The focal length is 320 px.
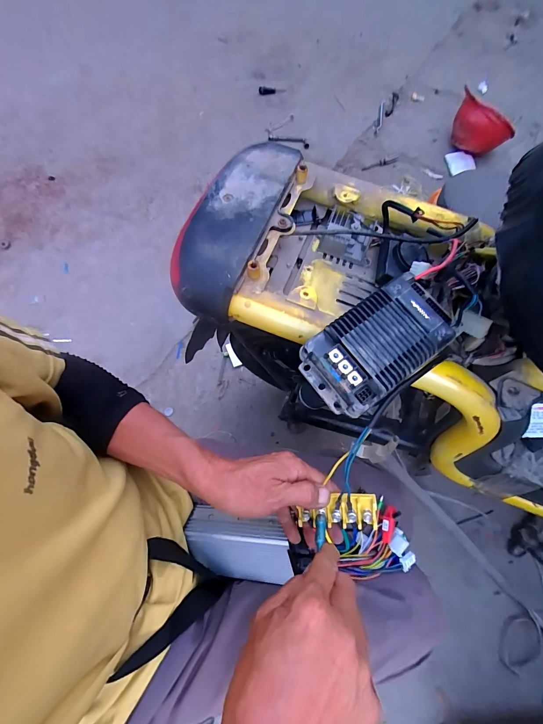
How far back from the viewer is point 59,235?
106.8 centimetres

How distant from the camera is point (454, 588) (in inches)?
29.71

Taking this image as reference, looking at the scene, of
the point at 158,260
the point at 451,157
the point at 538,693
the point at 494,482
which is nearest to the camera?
the point at 494,482

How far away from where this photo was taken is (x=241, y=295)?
14.32 inches

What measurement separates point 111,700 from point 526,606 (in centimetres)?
83.6

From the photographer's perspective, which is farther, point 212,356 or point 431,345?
point 212,356

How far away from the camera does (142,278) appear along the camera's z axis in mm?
1016

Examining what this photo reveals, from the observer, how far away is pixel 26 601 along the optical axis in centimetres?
20.0

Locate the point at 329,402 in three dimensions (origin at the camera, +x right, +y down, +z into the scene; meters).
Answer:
(0.059, 0.042, 0.326)

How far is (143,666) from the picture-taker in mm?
360

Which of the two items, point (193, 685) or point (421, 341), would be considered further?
point (193, 685)

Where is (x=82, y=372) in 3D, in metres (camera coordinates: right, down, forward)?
(-0.231, 0.013, 0.390)

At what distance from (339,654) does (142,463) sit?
254 millimetres

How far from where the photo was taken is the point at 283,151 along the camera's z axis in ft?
1.43

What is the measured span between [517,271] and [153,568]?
0.47m

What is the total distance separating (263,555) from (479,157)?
156.8 cm

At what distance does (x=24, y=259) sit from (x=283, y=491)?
3.738 feet

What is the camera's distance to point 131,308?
3.212ft

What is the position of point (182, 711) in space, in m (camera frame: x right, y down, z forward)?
(-0.101, 0.398, 0.363)

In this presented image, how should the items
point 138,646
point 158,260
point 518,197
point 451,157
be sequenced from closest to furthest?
point 518,197, point 138,646, point 158,260, point 451,157

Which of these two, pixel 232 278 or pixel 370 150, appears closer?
pixel 232 278

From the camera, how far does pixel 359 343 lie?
31.3cm

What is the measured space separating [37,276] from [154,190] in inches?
18.84
